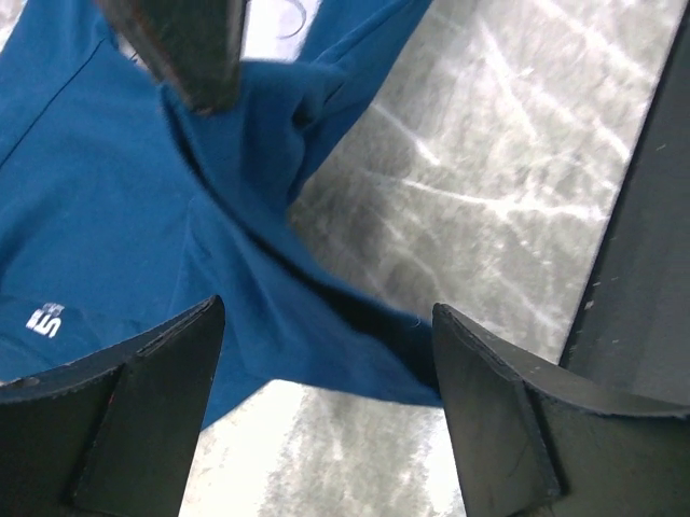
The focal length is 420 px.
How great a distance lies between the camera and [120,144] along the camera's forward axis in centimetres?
27.6

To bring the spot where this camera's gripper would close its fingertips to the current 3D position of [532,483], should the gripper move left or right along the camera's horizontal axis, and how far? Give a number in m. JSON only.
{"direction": "right", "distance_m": 0.038}

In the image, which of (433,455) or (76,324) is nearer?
(433,455)

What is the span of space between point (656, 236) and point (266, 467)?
25.8cm

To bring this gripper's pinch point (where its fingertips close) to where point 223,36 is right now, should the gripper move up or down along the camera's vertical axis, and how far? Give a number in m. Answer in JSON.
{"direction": "up", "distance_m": 0.071}

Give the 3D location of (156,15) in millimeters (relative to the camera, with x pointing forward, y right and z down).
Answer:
(86, -38, -51)

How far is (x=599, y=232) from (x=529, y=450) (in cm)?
21.4

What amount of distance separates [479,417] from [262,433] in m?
0.179

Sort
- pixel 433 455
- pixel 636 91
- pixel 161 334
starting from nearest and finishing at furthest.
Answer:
1. pixel 161 334
2. pixel 433 455
3. pixel 636 91

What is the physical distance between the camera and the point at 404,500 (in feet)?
0.755

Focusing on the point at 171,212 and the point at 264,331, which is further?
the point at 171,212

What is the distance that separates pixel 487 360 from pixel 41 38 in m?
0.380

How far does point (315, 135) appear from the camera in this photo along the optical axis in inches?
9.97

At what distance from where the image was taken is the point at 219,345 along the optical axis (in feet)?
0.478

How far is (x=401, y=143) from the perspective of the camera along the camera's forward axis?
266 mm

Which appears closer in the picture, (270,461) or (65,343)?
(270,461)

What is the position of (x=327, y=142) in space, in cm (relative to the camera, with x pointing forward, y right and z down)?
(26.4, -1.0, -7.4)

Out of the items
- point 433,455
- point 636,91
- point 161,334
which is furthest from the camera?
point 636,91

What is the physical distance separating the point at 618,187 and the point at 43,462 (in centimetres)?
28.6

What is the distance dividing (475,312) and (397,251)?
58 millimetres

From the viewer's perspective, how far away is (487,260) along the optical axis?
24.7cm

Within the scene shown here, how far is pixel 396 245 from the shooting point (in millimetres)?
255

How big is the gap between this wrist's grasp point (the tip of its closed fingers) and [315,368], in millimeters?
99

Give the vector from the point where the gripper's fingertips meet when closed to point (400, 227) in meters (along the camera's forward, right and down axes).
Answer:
(0.107, 0.041, -0.038)

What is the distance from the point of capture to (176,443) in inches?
4.31

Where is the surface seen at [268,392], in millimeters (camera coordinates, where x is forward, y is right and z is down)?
(248, -44, 77)

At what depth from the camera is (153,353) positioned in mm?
96
